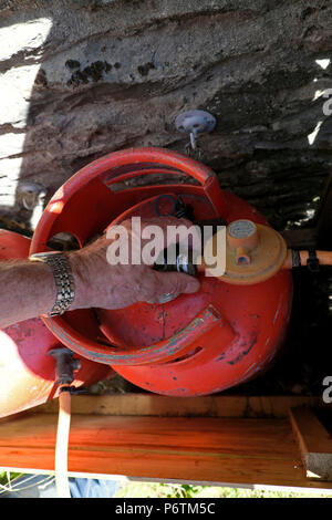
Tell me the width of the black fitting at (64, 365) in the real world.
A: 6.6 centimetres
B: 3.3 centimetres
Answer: B: 3.3 centimetres
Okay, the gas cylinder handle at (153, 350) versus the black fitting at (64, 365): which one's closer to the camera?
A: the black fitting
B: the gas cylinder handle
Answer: B: the gas cylinder handle
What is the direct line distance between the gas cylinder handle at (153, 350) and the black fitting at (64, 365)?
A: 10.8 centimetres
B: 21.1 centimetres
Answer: B: 21.1 centimetres
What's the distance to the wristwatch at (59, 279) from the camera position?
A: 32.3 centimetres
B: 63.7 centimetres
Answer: B: 63.7 centimetres
